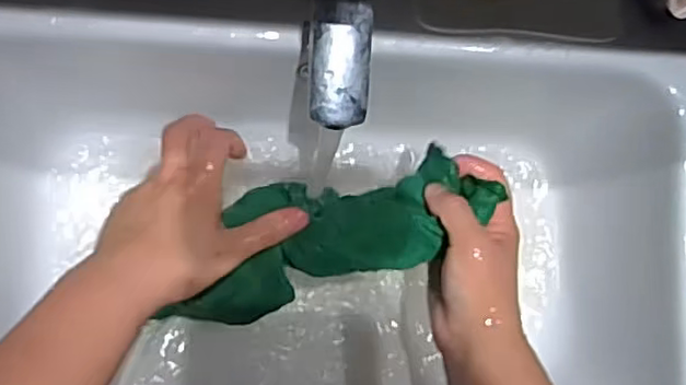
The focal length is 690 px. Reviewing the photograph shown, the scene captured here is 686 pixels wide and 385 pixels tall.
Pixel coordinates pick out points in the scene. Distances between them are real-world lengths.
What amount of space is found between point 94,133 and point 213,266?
19.3 centimetres

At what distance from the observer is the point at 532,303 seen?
58.4cm

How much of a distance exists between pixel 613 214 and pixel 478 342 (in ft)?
0.619

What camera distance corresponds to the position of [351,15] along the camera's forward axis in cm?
35.4

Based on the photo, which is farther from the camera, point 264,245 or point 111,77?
point 111,77

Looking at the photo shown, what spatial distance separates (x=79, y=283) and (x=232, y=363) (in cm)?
19.1

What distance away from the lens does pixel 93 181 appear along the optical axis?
0.552 meters

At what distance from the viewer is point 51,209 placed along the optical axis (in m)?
0.535

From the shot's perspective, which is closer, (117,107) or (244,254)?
(244,254)

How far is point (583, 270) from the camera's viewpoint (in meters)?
0.554

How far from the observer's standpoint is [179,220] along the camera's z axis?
0.425 meters

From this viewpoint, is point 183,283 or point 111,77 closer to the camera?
point 183,283

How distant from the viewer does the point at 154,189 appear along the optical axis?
43.8cm

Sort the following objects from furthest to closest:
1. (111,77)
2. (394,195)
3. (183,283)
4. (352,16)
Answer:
1. (111,77)
2. (394,195)
3. (183,283)
4. (352,16)

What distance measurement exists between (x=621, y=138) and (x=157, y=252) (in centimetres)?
35.2

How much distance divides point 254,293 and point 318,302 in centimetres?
10.6

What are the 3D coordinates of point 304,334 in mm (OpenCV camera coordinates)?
(-31, 116, 567)

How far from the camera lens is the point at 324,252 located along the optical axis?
448 millimetres

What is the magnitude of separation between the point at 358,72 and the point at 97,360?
0.672ft

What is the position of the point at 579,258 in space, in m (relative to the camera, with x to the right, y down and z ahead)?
(0.192, 0.054, 0.558)

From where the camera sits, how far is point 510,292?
43.5 cm

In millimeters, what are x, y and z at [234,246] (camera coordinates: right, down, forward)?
(-67, 34, 428)

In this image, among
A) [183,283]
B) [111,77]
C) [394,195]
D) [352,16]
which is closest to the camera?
[352,16]
